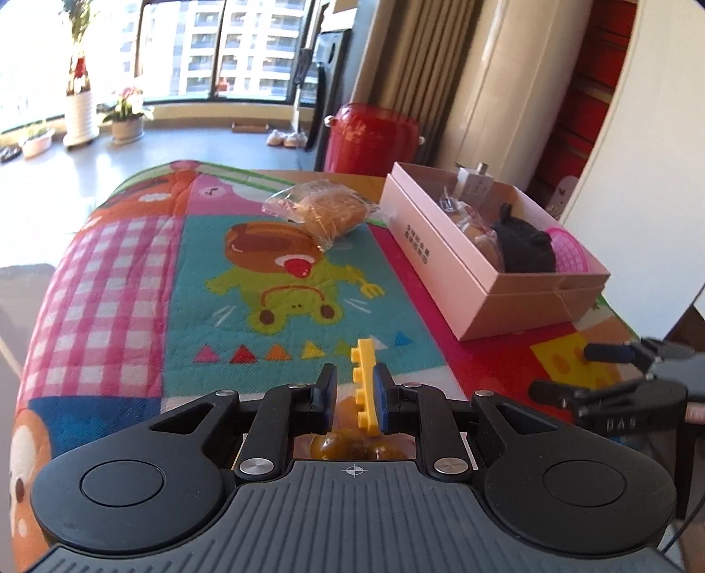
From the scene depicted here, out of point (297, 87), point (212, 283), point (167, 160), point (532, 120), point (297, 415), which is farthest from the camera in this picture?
point (297, 87)

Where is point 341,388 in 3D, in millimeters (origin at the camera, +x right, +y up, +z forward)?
(-10, -62, 205)

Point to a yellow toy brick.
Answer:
[365,388]

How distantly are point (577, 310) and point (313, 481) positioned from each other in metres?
0.357

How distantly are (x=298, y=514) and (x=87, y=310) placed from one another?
24.0cm

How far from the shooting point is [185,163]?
1.314 feet

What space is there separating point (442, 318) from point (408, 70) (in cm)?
98.8

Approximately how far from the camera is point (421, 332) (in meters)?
0.259

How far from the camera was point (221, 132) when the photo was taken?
2179 mm

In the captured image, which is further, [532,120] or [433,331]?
[532,120]

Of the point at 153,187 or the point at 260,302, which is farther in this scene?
the point at 153,187

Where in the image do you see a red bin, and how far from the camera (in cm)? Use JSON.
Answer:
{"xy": [375, 139], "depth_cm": 85.9}

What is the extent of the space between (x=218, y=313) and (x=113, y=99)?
2.688 metres

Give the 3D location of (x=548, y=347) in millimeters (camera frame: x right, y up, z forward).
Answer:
(187, -56, 280)

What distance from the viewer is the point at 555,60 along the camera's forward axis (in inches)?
26.08

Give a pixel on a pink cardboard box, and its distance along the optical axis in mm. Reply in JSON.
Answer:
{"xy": [445, 269], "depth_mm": 270}

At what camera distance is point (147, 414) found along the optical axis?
0.151 meters

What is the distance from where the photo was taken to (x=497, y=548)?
37 mm

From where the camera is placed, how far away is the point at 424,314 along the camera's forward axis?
27.7cm

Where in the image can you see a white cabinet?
(652, 146)

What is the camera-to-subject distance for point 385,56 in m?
0.892
